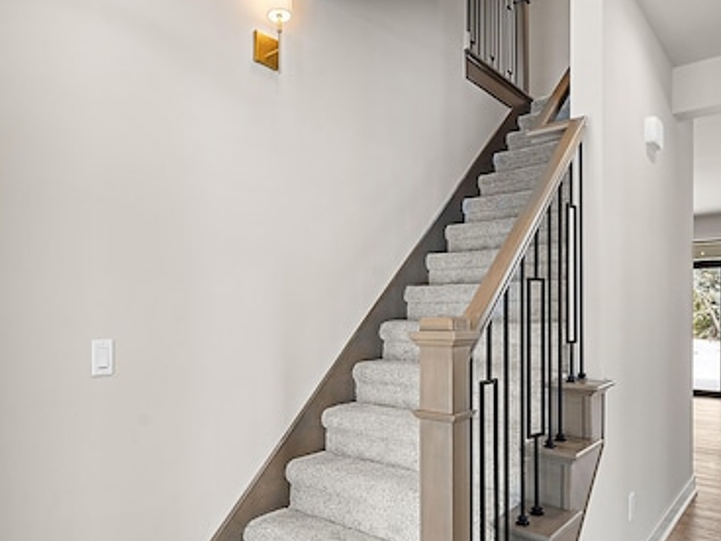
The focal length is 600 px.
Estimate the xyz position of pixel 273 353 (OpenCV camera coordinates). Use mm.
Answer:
(-356, 342, 2397)

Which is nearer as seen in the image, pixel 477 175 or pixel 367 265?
pixel 367 265

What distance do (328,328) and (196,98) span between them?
1107mm

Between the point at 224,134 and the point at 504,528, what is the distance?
1634mm

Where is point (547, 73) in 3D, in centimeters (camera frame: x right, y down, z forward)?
(154, -161, 521)

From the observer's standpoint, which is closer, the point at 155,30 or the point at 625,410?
the point at 155,30

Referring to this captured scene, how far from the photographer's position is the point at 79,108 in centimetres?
180

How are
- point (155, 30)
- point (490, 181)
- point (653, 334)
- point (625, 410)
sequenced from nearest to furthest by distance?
point (155, 30)
point (625, 410)
point (653, 334)
point (490, 181)

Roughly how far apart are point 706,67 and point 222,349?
303 cm

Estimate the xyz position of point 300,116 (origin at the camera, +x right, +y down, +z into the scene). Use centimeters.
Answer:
(-26, -64, 259)

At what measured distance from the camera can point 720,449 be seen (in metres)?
5.33

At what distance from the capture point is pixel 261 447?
7.60 feet

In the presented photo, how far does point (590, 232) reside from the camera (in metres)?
2.24

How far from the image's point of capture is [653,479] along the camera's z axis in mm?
2945

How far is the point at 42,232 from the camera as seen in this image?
1.69 m

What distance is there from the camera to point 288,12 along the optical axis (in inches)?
94.6

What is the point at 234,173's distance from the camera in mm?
2260

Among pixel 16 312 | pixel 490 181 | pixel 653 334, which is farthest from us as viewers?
pixel 490 181

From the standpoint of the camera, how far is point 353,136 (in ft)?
9.53

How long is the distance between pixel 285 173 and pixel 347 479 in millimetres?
1240

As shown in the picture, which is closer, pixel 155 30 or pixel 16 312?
pixel 16 312

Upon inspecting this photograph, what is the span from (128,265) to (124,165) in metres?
0.31

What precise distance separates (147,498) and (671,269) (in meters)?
2.89
